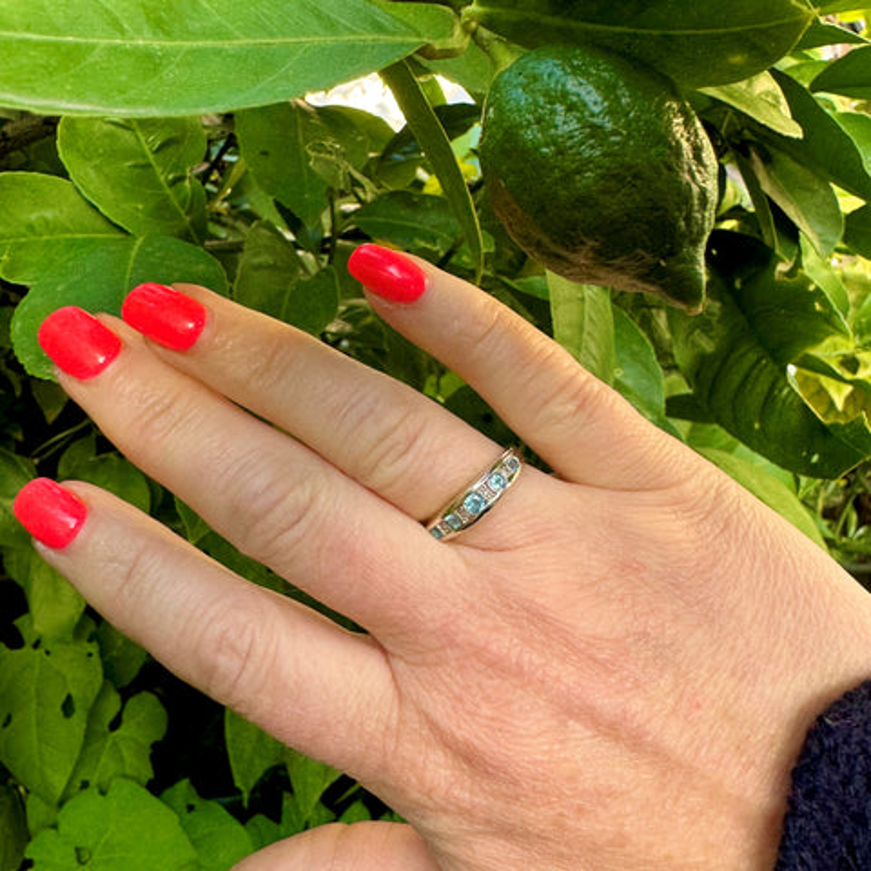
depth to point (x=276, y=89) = 8.8 inches.
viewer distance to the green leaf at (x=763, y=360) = 14.3 inches.
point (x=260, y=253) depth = 13.3 inches.
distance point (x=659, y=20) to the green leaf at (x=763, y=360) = 5.4 inches.
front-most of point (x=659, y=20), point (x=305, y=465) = Point (x=659, y=20).
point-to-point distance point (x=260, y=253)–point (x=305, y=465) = 2.0 inches.
